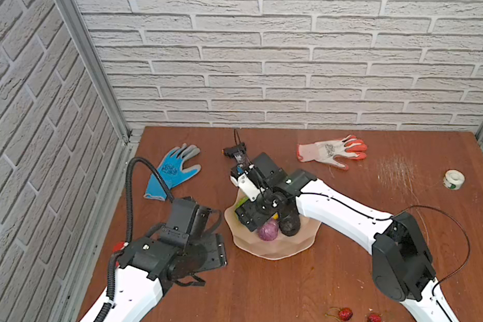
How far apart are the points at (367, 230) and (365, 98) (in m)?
0.66
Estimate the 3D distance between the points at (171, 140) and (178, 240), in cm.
69.3
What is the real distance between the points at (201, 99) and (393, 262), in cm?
83.1
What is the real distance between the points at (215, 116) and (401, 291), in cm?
84.8
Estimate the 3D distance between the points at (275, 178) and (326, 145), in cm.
46.3
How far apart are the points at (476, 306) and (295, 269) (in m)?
0.44
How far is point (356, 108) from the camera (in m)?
1.22
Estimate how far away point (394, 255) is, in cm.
58.9
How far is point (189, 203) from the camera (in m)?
0.61
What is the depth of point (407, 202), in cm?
108.1
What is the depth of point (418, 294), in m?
0.61
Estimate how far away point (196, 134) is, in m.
1.24
